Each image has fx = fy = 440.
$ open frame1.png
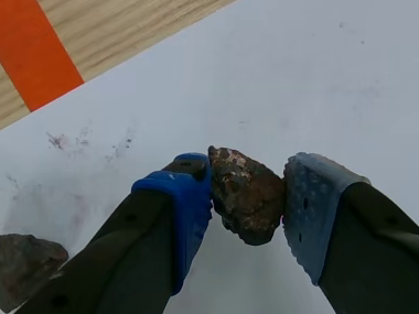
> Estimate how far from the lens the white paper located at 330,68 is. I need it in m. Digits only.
0.154
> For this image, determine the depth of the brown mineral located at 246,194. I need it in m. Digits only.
0.129
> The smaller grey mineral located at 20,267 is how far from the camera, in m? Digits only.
0.127
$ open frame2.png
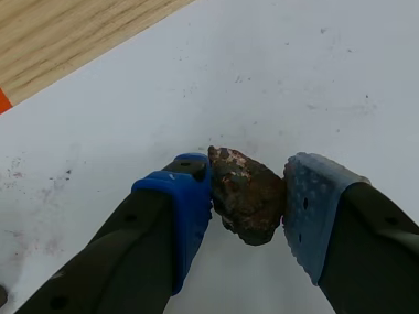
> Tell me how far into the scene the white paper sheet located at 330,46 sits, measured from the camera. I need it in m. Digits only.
0.126
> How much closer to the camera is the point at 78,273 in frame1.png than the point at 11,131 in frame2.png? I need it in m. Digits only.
0.043
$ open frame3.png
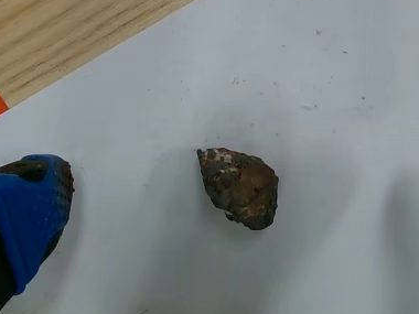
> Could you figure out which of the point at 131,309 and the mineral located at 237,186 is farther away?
point at 131,309
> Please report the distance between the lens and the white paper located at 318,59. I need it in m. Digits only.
0.126
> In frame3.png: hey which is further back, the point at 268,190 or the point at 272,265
point at 272,265
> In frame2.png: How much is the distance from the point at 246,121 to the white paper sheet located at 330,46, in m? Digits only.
0.032
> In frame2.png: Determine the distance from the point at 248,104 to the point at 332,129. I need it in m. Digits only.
0.027
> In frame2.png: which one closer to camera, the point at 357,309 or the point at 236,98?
point at 357,309
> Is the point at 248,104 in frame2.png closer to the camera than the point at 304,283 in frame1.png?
Yes.
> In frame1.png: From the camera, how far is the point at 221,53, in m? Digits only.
0.149
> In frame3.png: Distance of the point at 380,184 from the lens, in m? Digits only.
0.137
